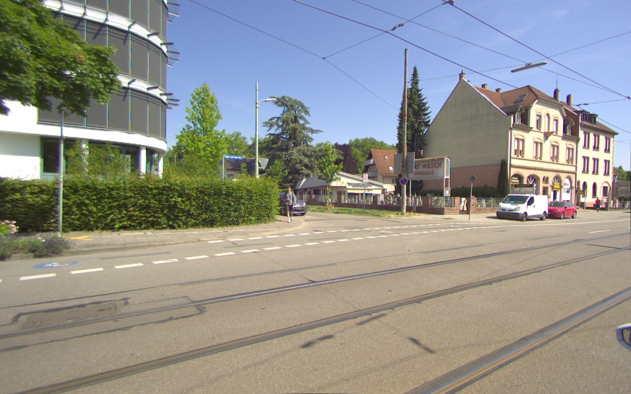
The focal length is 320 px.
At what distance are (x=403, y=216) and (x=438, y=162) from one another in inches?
324

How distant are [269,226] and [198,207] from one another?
9.70 ft

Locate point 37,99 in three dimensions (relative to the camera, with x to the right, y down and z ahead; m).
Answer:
(-7.19, -2.46, 8.29)

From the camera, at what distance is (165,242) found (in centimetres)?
933

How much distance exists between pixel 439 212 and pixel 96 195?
21889 mm

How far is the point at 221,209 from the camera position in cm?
1350

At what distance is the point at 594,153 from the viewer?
4791cm

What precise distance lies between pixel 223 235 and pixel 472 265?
747 cm

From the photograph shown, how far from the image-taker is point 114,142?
18.8 m

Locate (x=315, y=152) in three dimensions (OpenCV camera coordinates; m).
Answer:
(-0.50, -11.12, 79.64)

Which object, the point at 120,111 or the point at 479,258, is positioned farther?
the point at 120,111

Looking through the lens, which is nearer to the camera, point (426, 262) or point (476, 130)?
point (426, 262)

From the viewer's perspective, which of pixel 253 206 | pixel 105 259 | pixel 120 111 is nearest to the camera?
pixel 105 259

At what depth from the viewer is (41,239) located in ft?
24.8

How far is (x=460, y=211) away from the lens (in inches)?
1055

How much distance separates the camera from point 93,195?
36.0ft

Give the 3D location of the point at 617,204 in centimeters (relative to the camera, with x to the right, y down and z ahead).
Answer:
(4192, 69, 4523)

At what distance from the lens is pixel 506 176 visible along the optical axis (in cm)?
3657

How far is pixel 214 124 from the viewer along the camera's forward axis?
24.2m

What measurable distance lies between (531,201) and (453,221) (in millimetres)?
10960

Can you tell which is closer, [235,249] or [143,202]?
[235,249]

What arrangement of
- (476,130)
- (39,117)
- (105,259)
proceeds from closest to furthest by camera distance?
(105,259)
(39,117)
(476,130)

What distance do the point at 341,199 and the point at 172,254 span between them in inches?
1189
